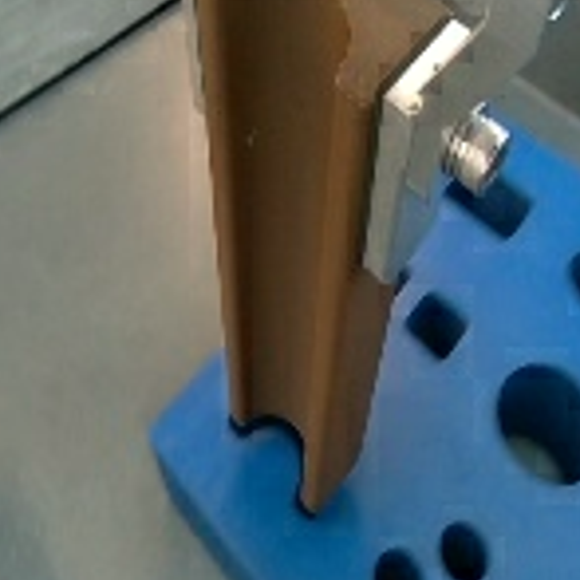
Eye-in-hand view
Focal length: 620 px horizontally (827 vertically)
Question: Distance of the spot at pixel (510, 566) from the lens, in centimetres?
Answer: It's 22.6 cm away.

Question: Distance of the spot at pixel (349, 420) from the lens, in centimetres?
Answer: It's 19.0 cm away.

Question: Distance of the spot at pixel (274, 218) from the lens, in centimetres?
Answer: It's 16.4 cm away.

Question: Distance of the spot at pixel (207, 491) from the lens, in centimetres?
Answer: It's 24.5 cm away.

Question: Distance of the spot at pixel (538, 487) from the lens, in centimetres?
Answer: It's 24.0 cm away.

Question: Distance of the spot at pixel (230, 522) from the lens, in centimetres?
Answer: It's 23.9 cm away.

